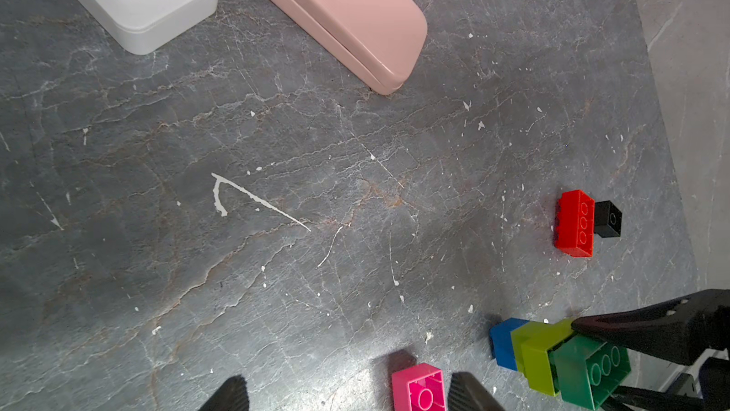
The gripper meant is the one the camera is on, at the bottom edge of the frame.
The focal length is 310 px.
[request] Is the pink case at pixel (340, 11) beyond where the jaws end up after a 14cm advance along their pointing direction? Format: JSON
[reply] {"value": true}
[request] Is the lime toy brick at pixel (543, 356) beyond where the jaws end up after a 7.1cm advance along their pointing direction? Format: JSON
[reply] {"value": true}
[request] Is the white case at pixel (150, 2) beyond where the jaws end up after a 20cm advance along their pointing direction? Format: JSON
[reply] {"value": false}
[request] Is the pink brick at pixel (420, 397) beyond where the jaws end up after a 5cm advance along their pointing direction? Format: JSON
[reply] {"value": true}
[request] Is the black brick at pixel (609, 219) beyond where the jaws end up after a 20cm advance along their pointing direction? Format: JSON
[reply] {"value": true}
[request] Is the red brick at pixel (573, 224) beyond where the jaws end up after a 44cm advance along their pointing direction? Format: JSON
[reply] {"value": false}
